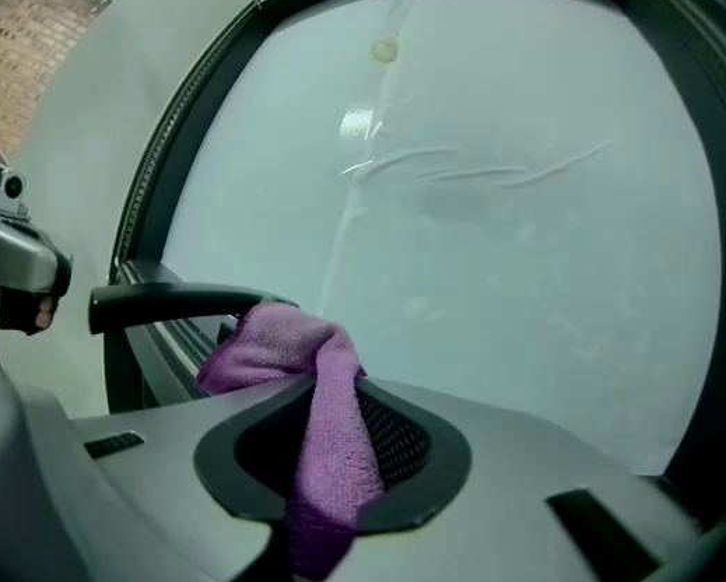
Which one is more in the foreground, the spot at pixel column 342, row 167 or the cloth? If something is missing from the image, reply 'can't see it'.
Answer: The cloth
